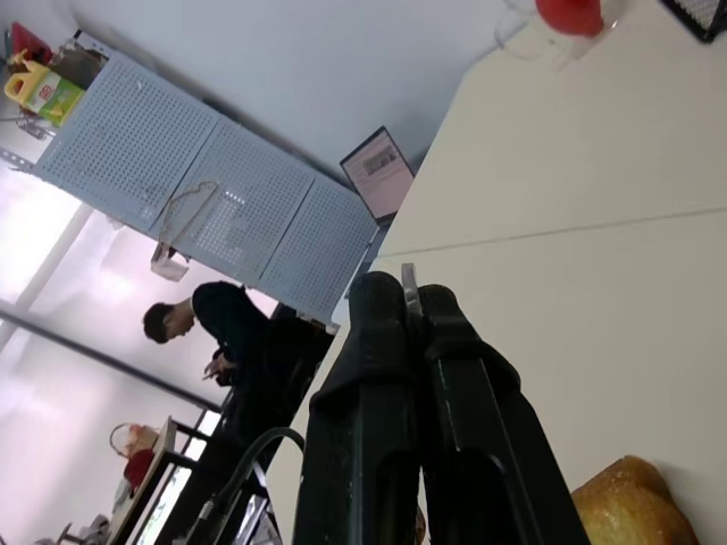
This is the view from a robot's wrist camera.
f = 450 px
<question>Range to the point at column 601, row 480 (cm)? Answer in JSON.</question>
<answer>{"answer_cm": 21}</answer>
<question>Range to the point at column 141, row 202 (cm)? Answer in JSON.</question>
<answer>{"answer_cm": 136}</answer>
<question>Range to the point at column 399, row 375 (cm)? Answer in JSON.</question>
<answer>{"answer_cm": 6}</answer>
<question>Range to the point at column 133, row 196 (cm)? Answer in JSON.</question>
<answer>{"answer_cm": 135}</answer>
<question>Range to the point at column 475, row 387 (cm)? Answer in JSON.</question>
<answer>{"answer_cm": 6}</answer>
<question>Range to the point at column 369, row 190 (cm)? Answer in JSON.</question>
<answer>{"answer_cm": 120}</answer>
